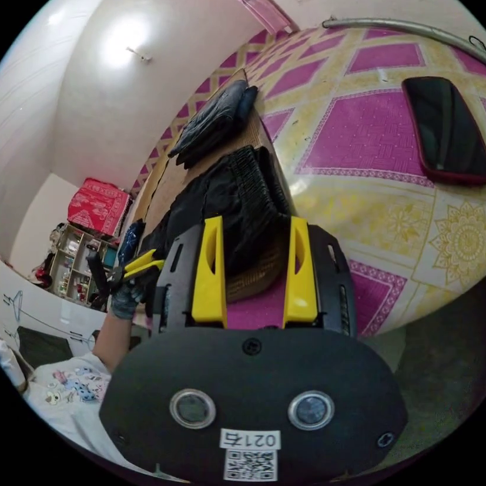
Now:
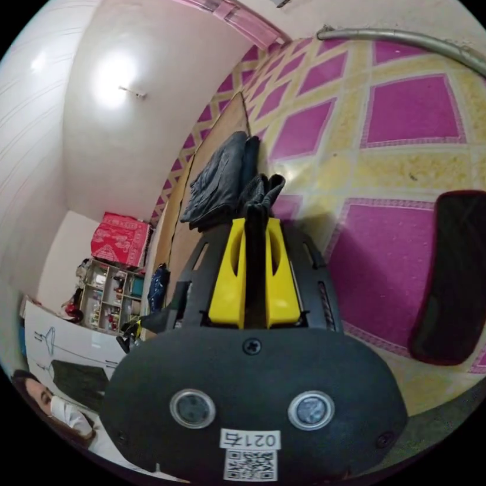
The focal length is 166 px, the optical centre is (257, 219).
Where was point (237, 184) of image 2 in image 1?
[235, 107]
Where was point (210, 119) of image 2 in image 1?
[208, 92]
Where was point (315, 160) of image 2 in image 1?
[307, 87]
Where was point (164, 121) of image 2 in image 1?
[163, 87]
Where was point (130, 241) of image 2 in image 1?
[108, 209]
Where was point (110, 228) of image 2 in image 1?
[89, 194]
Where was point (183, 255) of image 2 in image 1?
[163, 200]
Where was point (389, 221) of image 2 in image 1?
[368, 102]
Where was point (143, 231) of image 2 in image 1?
[122, 201]
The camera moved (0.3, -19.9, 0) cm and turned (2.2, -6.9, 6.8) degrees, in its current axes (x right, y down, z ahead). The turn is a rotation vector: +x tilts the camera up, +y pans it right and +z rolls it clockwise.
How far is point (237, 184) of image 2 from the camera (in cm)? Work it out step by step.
In image 1: (235, 107)
Lens distortion: too large to triangulate
Depth ≈ 41.2 cm
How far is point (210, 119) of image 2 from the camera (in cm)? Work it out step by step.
In image 1: (208, 92)
Lens distortion: too large to triangulate
Depth ≈ 165.5 cm
